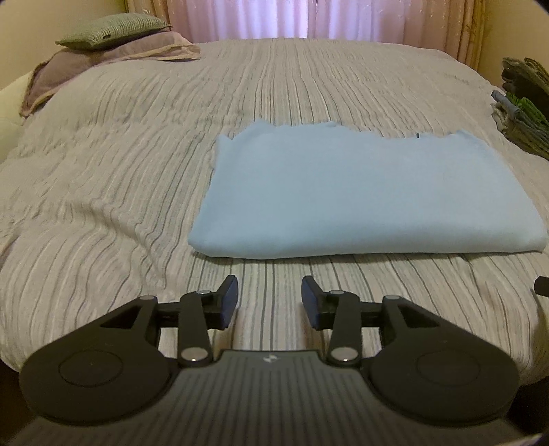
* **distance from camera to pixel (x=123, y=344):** 56 millimeters
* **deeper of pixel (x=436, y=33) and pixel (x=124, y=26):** pixel (x=436, y=33)
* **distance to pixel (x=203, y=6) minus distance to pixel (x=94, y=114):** 692 millimeters
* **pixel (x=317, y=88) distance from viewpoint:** 567 millimeters
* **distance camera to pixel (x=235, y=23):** 1260 millimeters
